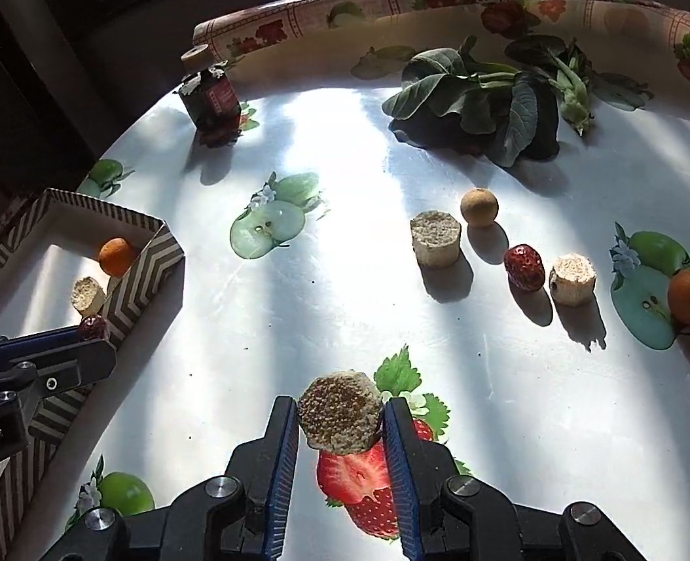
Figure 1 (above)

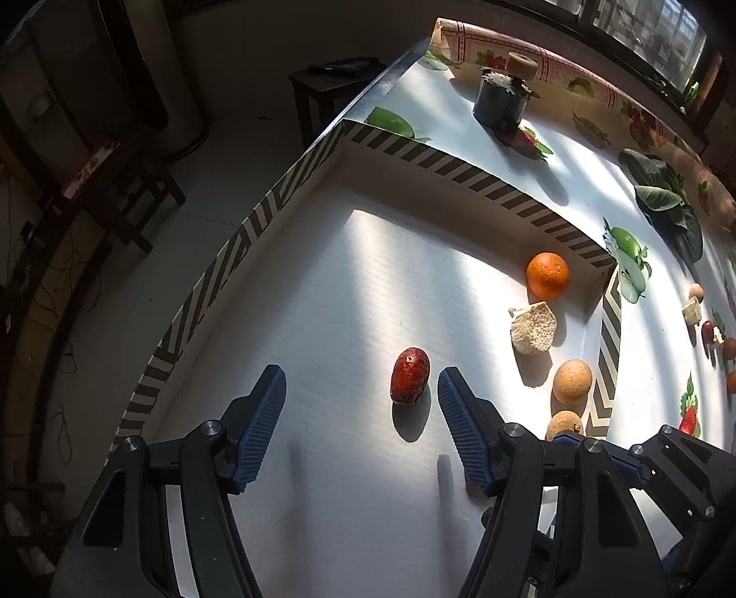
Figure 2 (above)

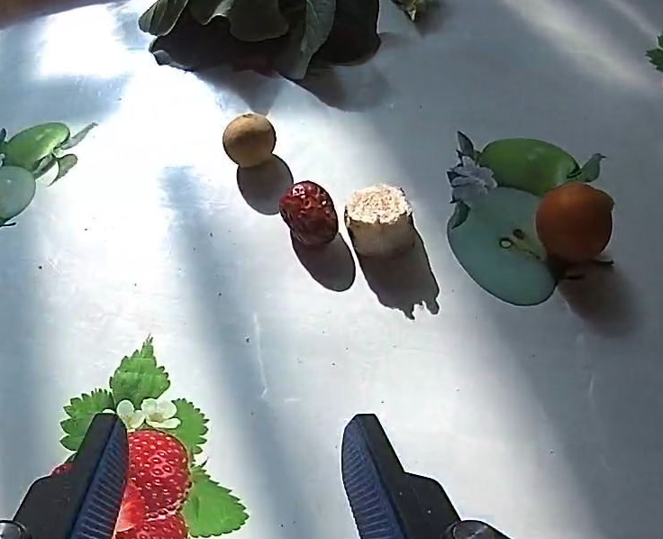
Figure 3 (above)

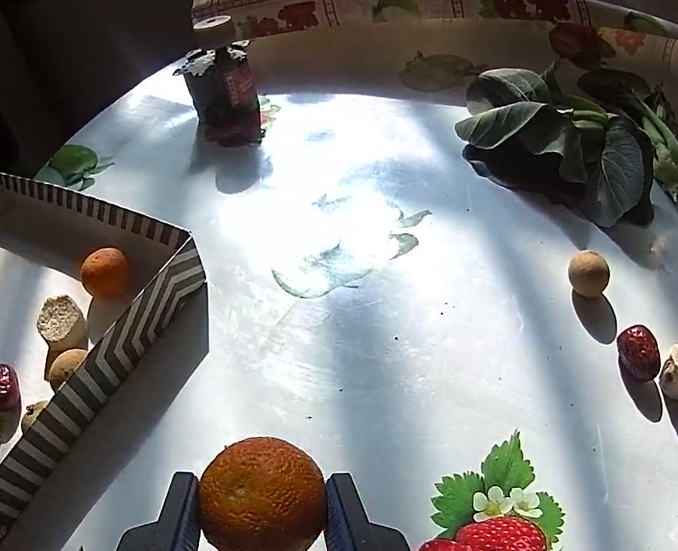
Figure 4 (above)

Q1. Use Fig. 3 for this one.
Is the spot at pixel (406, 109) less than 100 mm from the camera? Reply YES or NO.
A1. NO.

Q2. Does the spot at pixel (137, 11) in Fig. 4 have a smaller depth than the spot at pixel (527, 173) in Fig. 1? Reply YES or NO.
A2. NO.

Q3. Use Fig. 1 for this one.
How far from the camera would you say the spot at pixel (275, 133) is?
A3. Roughly 369 mm.

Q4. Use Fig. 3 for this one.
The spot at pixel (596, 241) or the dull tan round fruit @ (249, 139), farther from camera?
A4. The dull tan round fruit @ (249, 139).

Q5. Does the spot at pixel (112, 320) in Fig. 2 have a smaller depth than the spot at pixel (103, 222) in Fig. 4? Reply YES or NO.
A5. NO.

